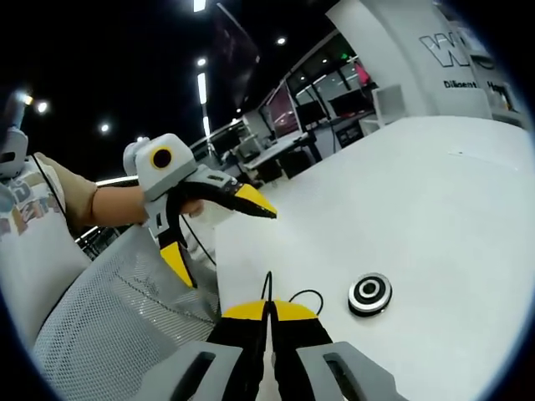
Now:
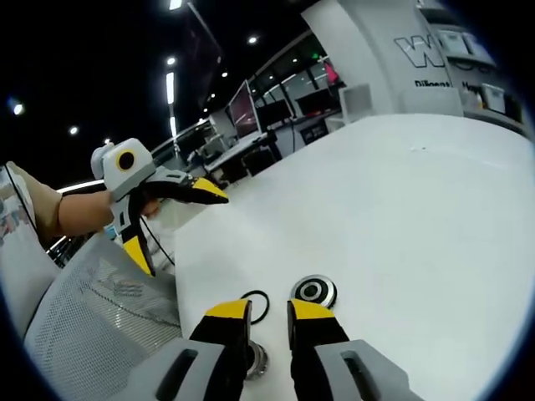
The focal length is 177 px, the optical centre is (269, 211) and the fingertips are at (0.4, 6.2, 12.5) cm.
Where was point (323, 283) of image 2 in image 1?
[381, 281]
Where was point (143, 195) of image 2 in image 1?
[182, 194]
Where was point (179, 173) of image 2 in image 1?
[222, 175]
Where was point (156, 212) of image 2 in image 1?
[198, 212]
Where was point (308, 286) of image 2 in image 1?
[367, 283]
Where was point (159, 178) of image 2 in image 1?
[199, 178]
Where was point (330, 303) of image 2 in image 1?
[385, 303]
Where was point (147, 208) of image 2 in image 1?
[187, 207]
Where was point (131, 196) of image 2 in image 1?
[169, 196]
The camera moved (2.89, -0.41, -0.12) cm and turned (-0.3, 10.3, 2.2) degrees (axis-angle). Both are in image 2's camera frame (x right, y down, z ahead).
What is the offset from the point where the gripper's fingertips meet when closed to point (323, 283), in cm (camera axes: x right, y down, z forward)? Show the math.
Same point in image 1: (381, 281)
Lens distortion: too large to triangulate
Depth by eye ≈ 14.6 cm
Right of the camera ≈ 4.9 cm
Down from the camera ≈ 6.5 cm
From the fingertips = (right, down, depth) - fingertips = (4.9, 6.5, 14.6) - (0.4, 6.2, 12.5) = (4.5, 0.3, 2.1) cm
Between the fingers? no
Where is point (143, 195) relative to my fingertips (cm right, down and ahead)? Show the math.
Same point in image 1: (182, 194)
Lens distortion: too large to triangulate
Depth by eye ≈ 20.8 cm
Right of the camera ≈ -18.2 cm
Down from the camera ≈ -2.4 cm
From the fingertips = (right, down, depth) - fingertips = (-18.2, -2.4, 20.8) - (0.4, 6.2, 12.5) = (-18.6, -8.6, 8.3) cm
Between the fingers? no
